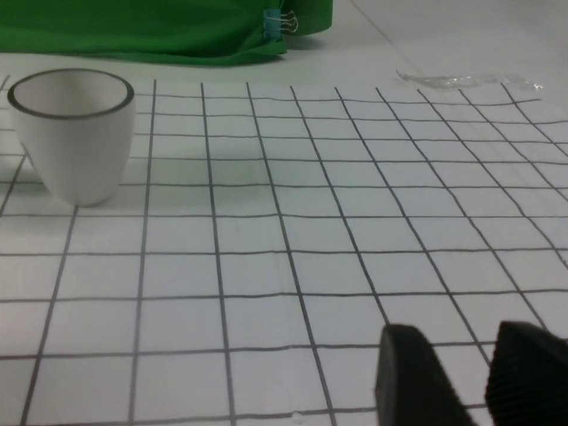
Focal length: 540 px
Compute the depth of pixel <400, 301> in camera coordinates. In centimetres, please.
32.9 cm, roughly.
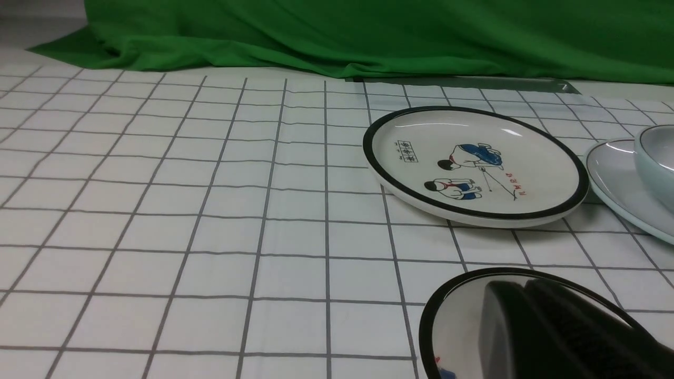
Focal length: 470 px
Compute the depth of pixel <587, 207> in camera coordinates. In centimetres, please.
39.7 cm, roughly.
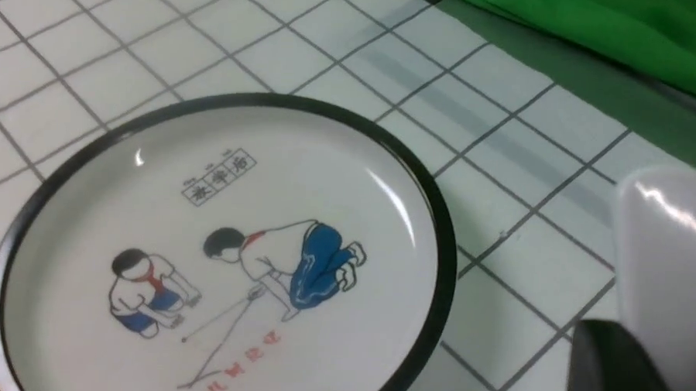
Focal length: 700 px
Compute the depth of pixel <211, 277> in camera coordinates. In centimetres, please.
31.3 cm, roughly.
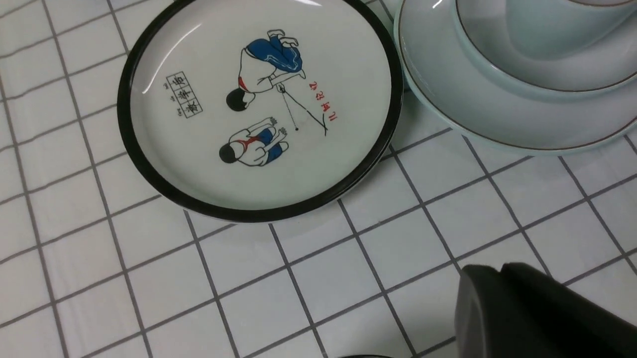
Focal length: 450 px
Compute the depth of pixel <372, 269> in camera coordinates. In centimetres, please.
28.0 cm, roughly.
